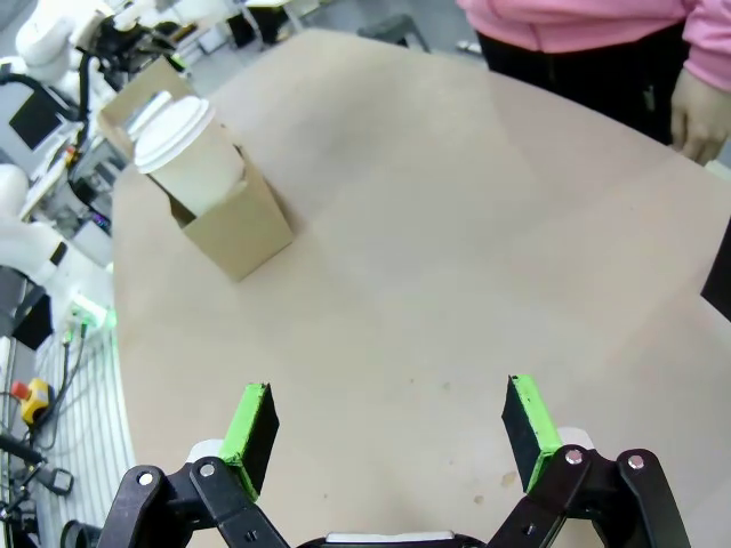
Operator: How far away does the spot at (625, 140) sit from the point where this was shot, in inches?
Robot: Close to 13.0 inches.
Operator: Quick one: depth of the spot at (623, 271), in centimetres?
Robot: 26.9 centimetres.
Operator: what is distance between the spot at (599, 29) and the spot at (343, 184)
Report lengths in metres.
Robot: It comes to 0.346 metres.
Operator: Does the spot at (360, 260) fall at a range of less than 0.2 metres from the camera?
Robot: no
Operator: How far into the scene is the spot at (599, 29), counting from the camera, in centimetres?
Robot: Looks like 34.3 centimetres.
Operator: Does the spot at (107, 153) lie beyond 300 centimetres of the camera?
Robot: no
